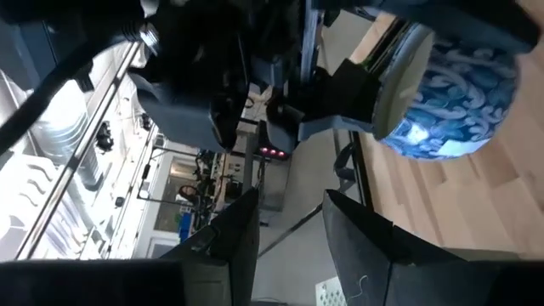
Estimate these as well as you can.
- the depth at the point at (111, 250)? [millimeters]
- 3804 mm.
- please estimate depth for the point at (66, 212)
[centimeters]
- 294 cm.
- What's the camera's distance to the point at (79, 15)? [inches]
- 5 in.
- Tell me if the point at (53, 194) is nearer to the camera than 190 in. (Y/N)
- Y.
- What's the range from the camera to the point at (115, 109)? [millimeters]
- 3776 mm.
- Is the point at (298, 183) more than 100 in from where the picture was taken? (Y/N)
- Y.
